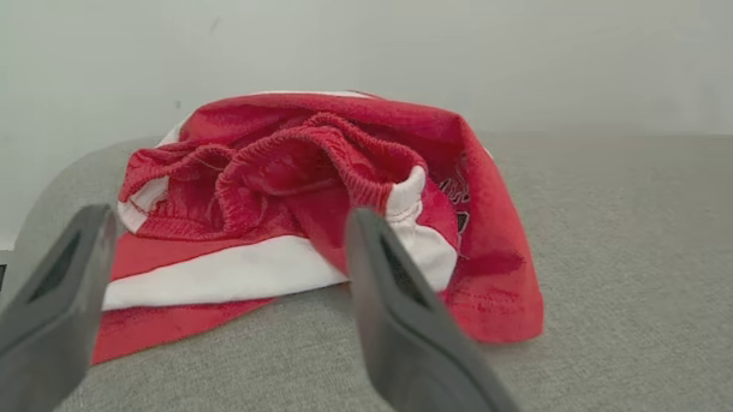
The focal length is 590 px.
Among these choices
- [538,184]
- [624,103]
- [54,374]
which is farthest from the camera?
[624,103]

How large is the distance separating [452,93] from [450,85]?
1.1 centimetres

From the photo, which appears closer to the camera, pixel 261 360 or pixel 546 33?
pixel 261 360

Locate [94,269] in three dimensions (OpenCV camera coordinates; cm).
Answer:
(-4.3, 1.0, 8.7)

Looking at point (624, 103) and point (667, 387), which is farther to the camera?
point (624, 103)

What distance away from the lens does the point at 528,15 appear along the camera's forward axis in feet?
2.470

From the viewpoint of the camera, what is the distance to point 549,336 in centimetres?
27.7

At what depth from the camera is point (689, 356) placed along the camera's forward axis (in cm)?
28.7

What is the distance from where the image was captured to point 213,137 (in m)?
0.283

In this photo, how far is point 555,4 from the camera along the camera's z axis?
76.1 centimetres

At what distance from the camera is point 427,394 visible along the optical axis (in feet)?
0.256

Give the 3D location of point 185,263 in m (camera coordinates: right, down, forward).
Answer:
(-0.081, 0.026, 0.253)

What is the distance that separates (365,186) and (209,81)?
0.443m

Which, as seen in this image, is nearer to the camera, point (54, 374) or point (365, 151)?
point (54, 374)

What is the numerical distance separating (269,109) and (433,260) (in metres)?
0.106

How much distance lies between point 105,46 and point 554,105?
599 millimetres

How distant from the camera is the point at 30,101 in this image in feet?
1.774

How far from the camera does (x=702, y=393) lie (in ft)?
0.882

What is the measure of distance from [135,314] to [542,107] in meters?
0.719

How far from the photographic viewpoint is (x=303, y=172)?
0.269 metres

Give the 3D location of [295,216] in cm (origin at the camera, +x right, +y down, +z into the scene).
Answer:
(-3.5, 0.5, 27.9)

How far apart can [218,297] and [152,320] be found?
30 mm

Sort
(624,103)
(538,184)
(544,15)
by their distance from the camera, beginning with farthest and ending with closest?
1. (624,103)
2. (544,15)
3. (538,184)
